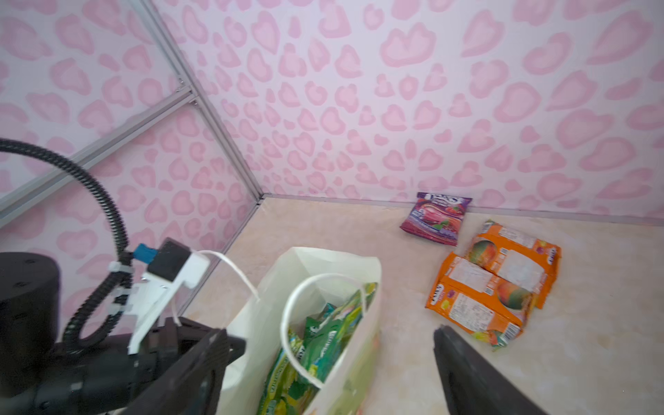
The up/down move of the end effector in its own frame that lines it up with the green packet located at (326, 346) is 7.9 in down.
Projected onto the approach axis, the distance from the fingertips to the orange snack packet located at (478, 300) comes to 9.8 in.
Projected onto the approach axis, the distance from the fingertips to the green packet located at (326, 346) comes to 5.3 in.
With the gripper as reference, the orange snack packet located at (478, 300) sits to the right.
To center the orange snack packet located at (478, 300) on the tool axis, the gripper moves 10.6 in to the right and 9.4 in down.
